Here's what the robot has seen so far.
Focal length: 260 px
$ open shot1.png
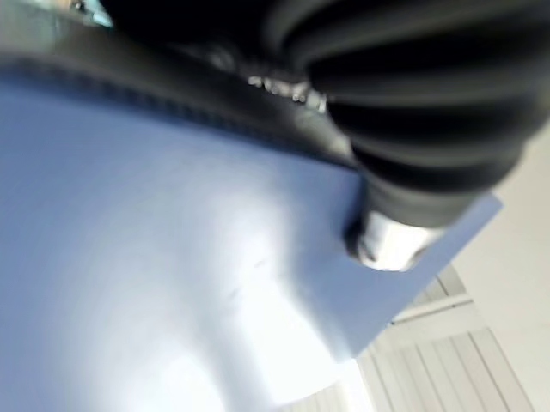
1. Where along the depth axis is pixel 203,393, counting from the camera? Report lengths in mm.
115
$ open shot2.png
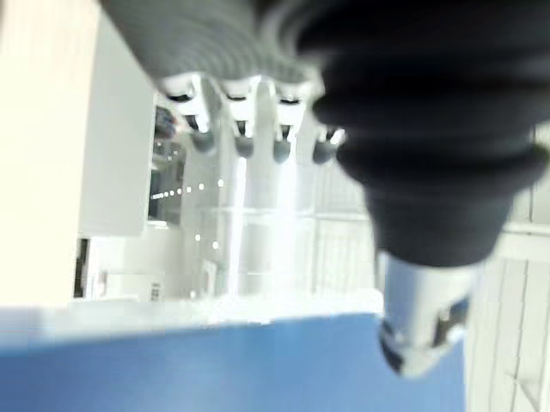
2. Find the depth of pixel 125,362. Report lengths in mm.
83
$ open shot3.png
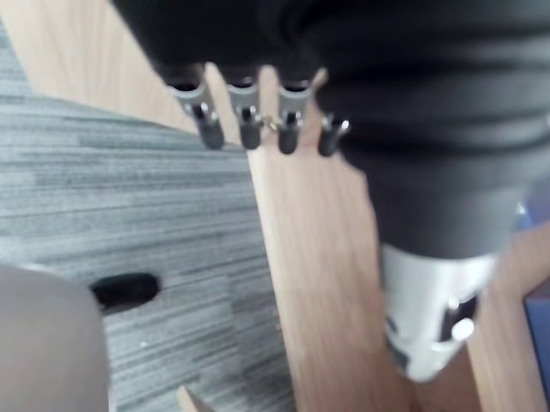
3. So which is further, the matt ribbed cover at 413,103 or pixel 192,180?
pixel 192,180
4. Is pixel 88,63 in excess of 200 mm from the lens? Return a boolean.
True
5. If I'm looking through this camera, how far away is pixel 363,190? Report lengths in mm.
803
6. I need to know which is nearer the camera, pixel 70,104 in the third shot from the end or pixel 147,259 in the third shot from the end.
pixel 70,104 in the third shot from the end
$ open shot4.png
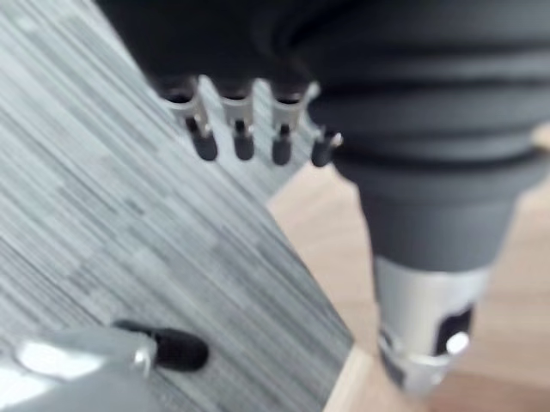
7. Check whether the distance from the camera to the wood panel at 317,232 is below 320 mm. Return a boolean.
False
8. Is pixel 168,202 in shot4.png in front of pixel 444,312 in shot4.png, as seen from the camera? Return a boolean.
False
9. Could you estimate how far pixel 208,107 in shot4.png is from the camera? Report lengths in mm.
709
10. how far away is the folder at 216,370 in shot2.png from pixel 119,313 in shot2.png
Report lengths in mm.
41
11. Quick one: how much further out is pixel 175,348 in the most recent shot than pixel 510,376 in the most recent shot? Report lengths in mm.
126
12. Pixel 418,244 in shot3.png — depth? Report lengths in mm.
42
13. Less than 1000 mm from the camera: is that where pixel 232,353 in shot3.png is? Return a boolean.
True
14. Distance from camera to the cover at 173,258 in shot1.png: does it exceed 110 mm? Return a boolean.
False
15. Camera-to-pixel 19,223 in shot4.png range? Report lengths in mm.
459
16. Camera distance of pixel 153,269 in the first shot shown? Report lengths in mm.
65
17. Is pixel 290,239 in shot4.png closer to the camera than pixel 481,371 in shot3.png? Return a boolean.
False
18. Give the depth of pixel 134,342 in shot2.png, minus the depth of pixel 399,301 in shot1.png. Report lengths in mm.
-72
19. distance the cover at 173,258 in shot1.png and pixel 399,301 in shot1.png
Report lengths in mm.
142
